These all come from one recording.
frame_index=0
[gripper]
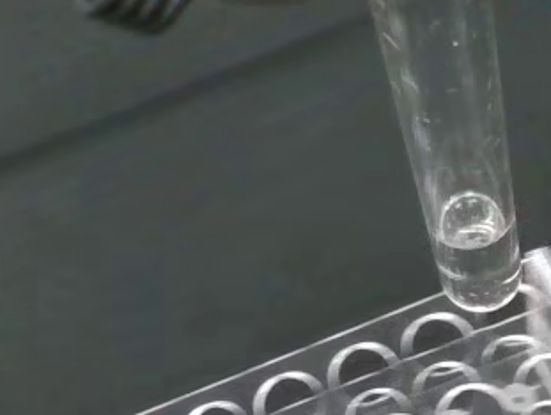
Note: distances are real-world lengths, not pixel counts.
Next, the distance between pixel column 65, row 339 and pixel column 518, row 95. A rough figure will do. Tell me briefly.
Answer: Around 8 inches.
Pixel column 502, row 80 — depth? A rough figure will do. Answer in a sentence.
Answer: The camera is 18 inches from pixel column 502, row 80.
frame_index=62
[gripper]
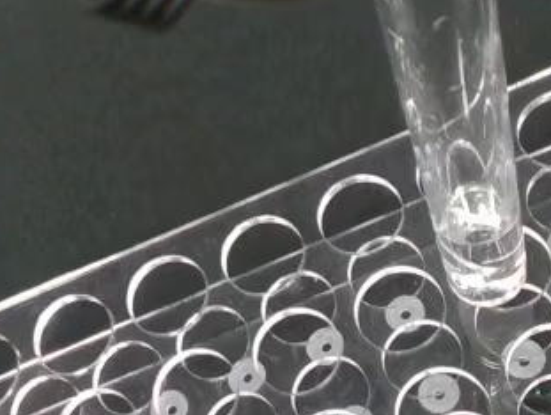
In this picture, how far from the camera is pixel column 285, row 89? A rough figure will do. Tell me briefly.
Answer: 14 inches or so.
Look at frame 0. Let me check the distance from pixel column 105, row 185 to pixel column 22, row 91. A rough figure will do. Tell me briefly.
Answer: About 3 inches, straight-line.
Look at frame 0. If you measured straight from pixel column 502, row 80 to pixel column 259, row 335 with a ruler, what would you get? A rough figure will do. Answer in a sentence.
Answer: That's roughly 6 inches.
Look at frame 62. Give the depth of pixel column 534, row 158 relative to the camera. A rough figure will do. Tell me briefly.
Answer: 12 inches, roughly.
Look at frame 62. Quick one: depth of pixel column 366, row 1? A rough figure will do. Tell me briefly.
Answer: Maybe 14 inches.
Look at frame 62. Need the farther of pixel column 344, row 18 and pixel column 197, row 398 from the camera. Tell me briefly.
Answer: Looks like pixel column 344, row 18.
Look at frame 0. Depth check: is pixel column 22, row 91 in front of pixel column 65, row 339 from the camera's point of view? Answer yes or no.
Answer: no
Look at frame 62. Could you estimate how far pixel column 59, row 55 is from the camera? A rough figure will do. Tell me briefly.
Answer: 15 inches, roughly.
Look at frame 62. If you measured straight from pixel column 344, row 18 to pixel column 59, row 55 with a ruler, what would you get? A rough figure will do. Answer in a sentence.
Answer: I get 4 inches.
